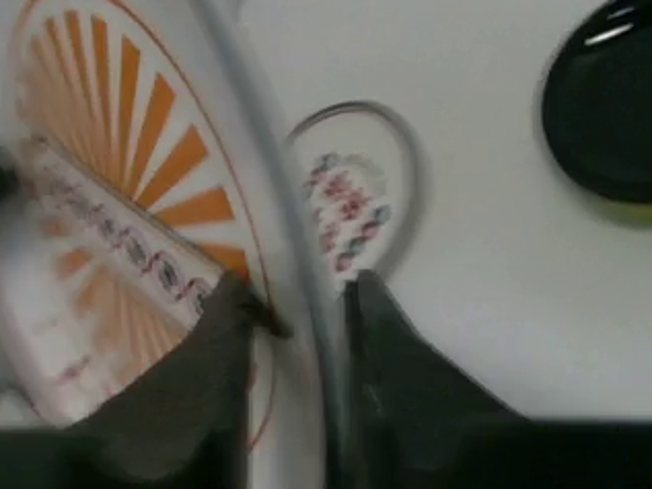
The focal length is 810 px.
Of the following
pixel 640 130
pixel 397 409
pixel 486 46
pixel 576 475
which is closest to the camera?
pixel 576 475

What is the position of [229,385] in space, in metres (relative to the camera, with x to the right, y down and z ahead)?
(-0.011, 0.016, 0.093)

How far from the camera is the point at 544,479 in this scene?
3.4 cm

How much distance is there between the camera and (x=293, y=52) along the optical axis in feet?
2.443

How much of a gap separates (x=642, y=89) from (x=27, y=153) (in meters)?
0.367

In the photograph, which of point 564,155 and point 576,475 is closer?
point 576,475

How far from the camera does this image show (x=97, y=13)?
5.98 inches

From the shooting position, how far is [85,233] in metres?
0.199

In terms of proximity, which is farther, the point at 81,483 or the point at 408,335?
the point at 408,335

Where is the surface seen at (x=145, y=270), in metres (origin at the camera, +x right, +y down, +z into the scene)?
(-0.040, 0.005, 0.179)

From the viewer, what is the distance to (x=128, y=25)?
144 millimetres

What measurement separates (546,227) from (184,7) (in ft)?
1.334

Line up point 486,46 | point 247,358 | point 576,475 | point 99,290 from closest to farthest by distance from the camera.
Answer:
point 576,475 < point 247,358 < point 99,290 < point 486,46

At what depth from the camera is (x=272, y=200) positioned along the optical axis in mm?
129

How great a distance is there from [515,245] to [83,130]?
0.374m

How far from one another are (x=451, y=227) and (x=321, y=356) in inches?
16.96

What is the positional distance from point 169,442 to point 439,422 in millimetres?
26

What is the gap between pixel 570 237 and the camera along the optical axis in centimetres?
48.6

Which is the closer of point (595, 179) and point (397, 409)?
point (397, 409)

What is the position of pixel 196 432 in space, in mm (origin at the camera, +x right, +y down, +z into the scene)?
(-12, 18, 78)

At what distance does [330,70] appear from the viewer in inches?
27.47

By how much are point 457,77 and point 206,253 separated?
476mm

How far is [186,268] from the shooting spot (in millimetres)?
163
